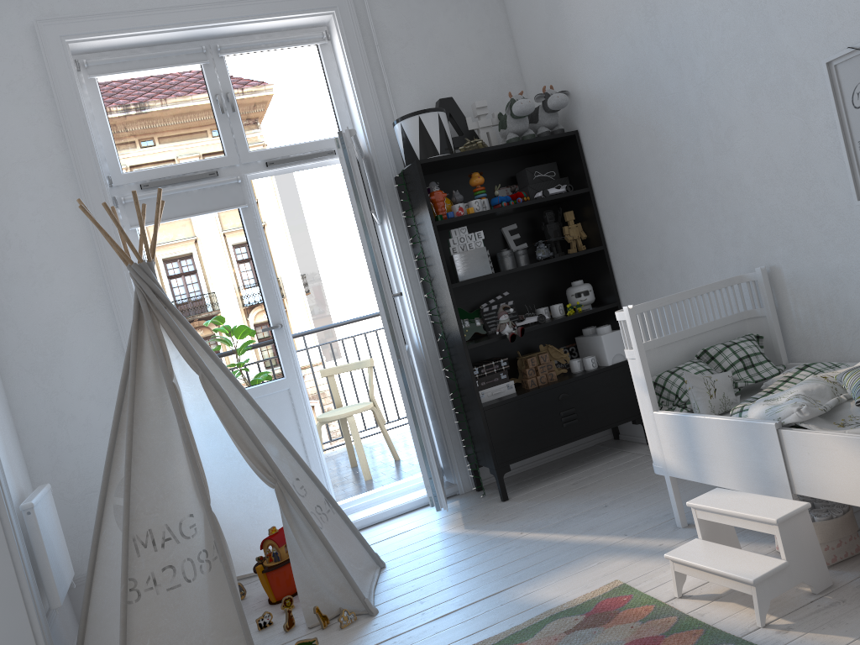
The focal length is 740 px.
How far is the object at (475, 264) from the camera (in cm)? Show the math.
Endpoints: (455, 268), (489, 259)
Physical size ≈ 17.6 cm
Size in the image = sqrt((489 - 455)^2 + (268 - 259)^2) = 35 px
Distance from the camera = focal length * physical size / size in the image = 740 * 17.6 / 35 = 372.1 cm
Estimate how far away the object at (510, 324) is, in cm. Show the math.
Endpoints: (498, 307), (515, 340)
Physical size ≈ 18.0 cm
Size in the image = sqrt((515 - 498)^2 + (340 - 307)^2) = 37 px
Distance from the camera = focal length * physical size / size in the image = 740 * 18.0 / 37 = 360.0 cm
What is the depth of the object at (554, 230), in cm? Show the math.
Endpoints: (549, 209), (557, 256)
Physical size ≈ 25.4 cm
Size in the image = sqrt((557 - 549)^2 + (256 - 209)^2) = 48 px
Distance from the camera = focal length * physical size / size in the image = 740 * 25.4 / 48 = 391.6 cm
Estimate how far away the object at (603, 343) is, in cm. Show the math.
Endpoints: (578, 351), (622, 341)
Physical size ≈ 24.2 cm
Size in the image = sqrt((622 - 578)^2 + (351 - 341)^2) = 45 px
Distance from the camera = focal length * physical size / size in the image = 740 * 24.2 / 45 = 398.0 cm
